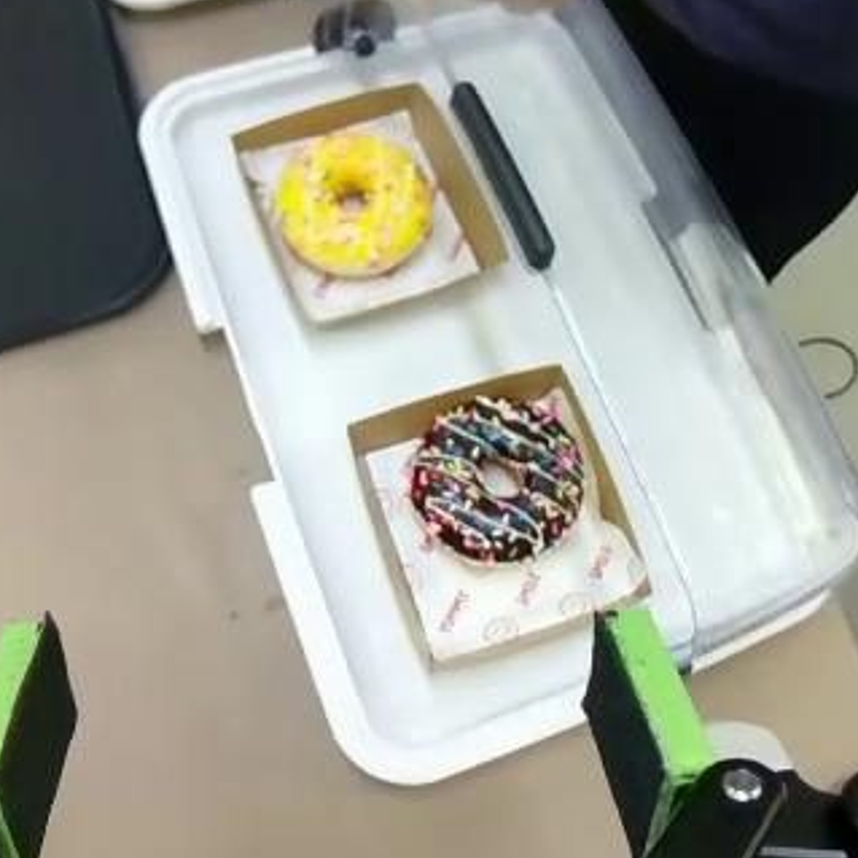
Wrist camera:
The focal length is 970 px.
| gripper opening for the yellow donut @ (351, 195) (centimeters) | 9.3 |
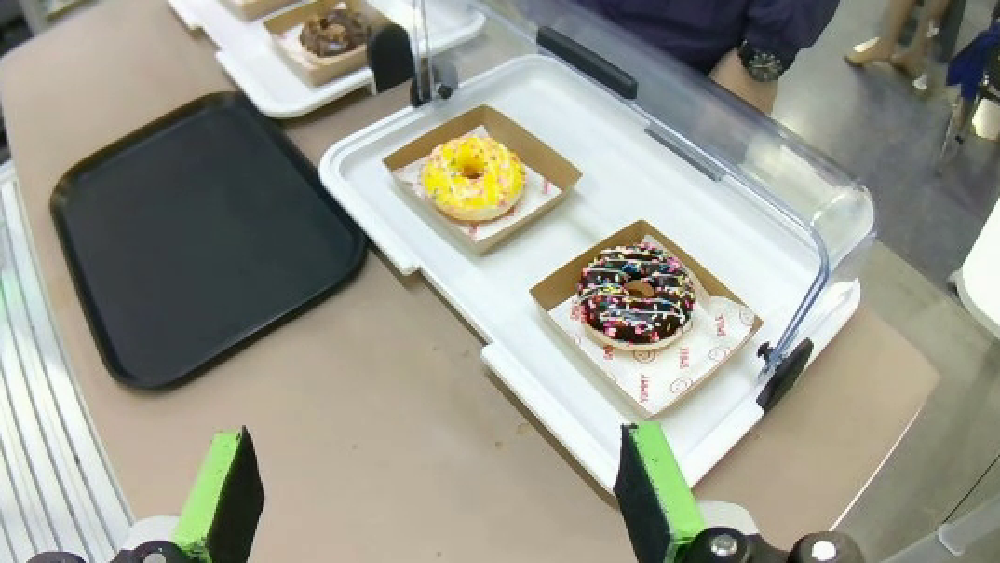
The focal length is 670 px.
| gripper opening for the donut @ (635, 291) (centimeters) | 9.3 |
